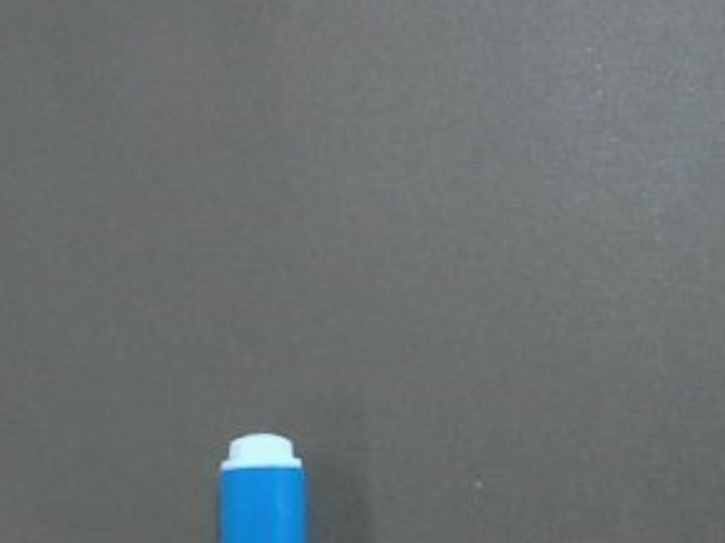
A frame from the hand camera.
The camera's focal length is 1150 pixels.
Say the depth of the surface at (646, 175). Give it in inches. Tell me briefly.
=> Measured from the camera, the surface at (646, 175) is 9.2 in away.
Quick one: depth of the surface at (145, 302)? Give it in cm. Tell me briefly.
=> The surface at (145, 302) lies at roughly 23.7 cm from the camera.
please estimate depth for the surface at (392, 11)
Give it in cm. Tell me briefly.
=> Seen from the camera, the surface at (392, 11) lies at a depth of 24.7 cm.
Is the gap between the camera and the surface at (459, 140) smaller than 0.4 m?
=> yes
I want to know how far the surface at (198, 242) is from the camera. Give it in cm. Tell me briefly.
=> The surface at (198, 242) has a depth from the camera of 23.9 cm.
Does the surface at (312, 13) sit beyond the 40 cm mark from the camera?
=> no
